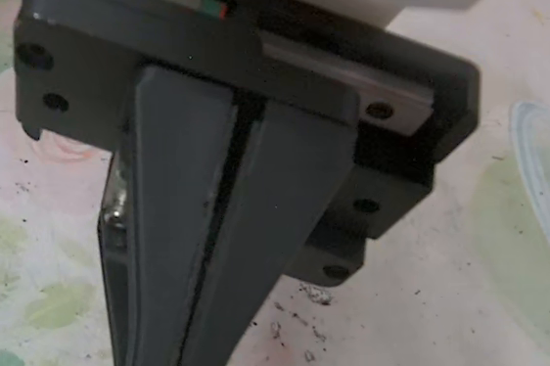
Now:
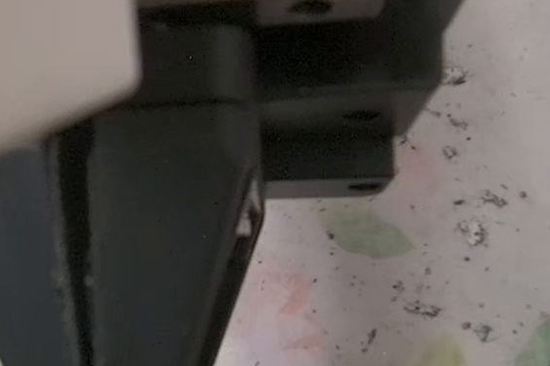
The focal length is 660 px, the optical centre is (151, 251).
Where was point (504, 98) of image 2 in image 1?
[356, 326]
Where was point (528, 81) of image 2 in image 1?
[375, 319]
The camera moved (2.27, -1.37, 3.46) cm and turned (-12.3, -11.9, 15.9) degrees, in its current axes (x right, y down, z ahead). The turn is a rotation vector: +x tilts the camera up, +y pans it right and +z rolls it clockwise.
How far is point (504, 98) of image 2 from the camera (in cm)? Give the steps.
In image 1: (356, 326)
Lens distortion: small, but non-square pixels can throw off triangulation
Depth by eye ~ 27.4 cm
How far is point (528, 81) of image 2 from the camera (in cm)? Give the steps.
In image 1: (375, 319)
Lens distortion: small, but non-square pixels can throw off triangulation
Depth by eye ~ 27.5 cm
